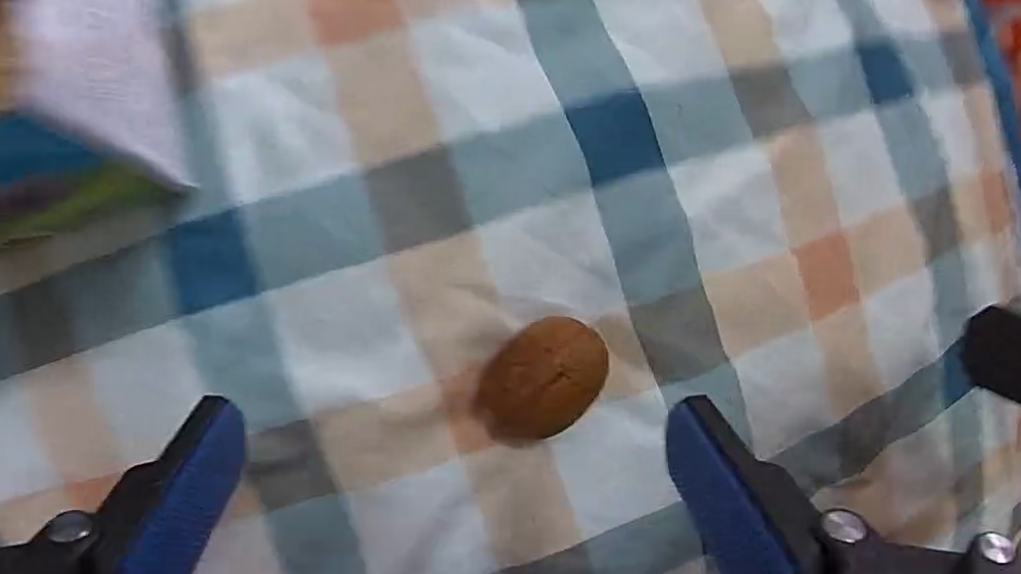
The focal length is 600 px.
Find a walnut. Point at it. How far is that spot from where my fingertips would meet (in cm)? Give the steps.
Where the fingertips would meet: at (452, 392), depth ≈ 13.1 cm
Walnut: at (544, 378), depth ≈ 17.6 cm
Ahead = object depth − fingertip depth = 17.6 − 13.1 = 4.5 cm
Right of the fingertips ≈ 2.8 cm
Down from the fingertips ≈ 0.8 cm
Straight-line distance = √(ahead² + right² + down²) = √(4.5² + 2.8² + 0.8²) = 5.4 cm
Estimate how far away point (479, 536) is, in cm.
18.0
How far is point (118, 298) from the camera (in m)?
0.176
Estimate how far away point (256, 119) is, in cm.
18.8
